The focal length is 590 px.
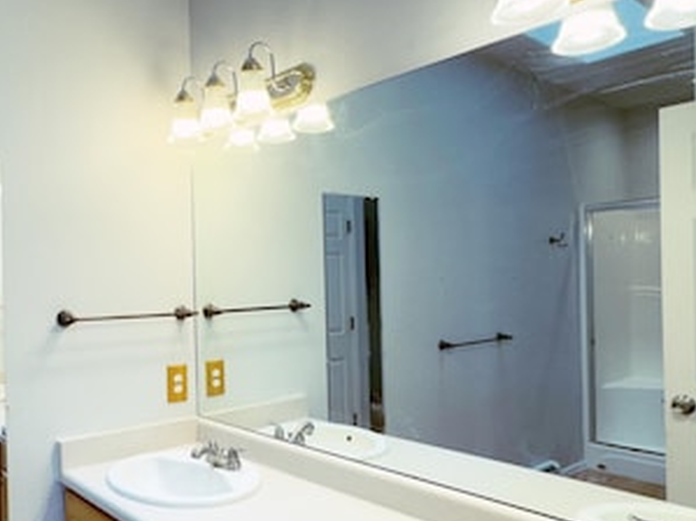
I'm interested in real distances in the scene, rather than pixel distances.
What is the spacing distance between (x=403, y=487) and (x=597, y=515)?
39cm

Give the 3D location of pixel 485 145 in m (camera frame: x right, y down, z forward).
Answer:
(0.28, -0.25, 1.46)

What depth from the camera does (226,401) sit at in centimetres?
196

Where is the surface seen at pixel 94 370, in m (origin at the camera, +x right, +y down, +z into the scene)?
(-0.82, 0.35, 1.74)

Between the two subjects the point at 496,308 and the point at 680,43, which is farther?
the point at 496,308

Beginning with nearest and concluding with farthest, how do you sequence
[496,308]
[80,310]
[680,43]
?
[680,43] < [496,308] < [80,310]

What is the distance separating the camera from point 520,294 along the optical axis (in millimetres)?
1417

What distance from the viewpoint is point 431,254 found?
61.3 inches

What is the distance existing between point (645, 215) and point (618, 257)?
91 millimetres

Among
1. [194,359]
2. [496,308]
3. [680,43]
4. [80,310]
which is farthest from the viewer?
[194,359]

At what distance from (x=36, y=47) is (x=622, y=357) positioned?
5.61ft

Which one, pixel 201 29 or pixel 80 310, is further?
pixel 201 29

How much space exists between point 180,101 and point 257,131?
29cm

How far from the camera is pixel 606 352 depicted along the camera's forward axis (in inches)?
51.1

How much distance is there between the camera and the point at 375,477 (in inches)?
58.7

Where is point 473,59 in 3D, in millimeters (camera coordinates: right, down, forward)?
(251, -445, 1454)

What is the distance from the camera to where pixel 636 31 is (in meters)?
1.25

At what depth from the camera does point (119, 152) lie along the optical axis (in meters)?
1.84

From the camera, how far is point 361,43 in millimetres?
1657

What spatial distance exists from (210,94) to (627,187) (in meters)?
1.17

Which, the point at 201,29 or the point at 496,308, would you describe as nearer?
the point at 496,308

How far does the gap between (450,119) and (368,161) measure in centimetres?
25

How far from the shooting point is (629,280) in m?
1.26
